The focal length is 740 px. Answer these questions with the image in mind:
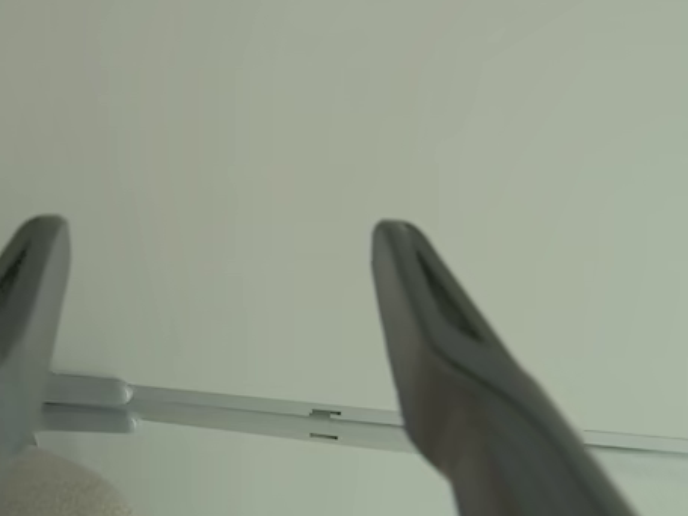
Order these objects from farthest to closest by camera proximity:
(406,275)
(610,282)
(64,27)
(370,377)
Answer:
1. (370,377)
2. (610,282)
3. (64,27)
4. (406,275)

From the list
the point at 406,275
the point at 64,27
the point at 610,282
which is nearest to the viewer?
the point at 406,275

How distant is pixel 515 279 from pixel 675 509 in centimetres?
42.9

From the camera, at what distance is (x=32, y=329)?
0.08 m

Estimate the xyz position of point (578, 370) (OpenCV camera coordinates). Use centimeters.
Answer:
(24.8, 11.8, 86.4)

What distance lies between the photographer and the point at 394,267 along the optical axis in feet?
0.31

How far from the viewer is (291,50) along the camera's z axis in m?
0.61

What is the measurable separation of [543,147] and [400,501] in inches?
22.80

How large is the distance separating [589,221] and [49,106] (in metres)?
0.51

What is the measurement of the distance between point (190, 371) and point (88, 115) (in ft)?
1.21

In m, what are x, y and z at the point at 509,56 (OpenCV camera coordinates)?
(0.130, -0.162, 0.611)

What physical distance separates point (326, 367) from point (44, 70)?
1.520 ft

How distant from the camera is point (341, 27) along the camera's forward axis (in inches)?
23.44

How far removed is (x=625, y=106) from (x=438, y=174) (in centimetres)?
15.7

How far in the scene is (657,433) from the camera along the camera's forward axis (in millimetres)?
931

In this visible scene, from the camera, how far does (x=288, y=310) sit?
818 millimetres

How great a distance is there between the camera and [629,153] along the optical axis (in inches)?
26.33

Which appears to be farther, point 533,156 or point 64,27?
point 533,156

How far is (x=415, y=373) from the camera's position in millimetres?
86

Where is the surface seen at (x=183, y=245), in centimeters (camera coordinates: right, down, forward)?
(-16.6, -1.4, 75.7)

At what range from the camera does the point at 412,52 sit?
60.9 cm

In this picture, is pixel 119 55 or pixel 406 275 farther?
pixel 119 55

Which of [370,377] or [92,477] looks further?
[370,377]
